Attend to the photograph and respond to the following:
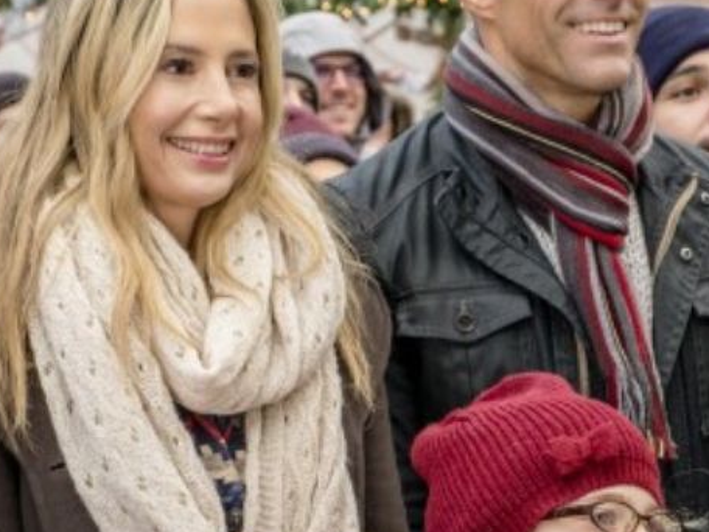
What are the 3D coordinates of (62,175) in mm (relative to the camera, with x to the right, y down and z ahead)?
(-391, -122, 3237)

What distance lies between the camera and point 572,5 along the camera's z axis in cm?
358

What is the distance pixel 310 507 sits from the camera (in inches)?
123

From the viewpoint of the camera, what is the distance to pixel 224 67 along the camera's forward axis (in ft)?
10.8

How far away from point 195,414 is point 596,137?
0.82 meters

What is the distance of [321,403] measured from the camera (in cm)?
321

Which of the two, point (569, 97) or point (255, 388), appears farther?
point (569, 97)

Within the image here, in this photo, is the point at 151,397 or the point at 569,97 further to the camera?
the point at 569,97

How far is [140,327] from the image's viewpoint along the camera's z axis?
3110mm

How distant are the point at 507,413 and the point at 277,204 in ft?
1.54

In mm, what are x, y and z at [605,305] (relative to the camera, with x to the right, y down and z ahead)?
(381, 60, 3558)

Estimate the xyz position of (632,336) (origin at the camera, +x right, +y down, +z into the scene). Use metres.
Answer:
(0.42, 0.11, 3.55)

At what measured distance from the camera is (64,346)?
3070mm

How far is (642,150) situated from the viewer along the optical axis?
3.69 m

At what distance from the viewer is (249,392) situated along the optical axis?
10.2ft

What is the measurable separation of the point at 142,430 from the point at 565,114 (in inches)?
37.8

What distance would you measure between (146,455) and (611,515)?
2.00 feet

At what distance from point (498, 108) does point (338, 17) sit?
4.82 meters

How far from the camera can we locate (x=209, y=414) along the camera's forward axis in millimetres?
3156

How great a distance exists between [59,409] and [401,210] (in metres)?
0.79
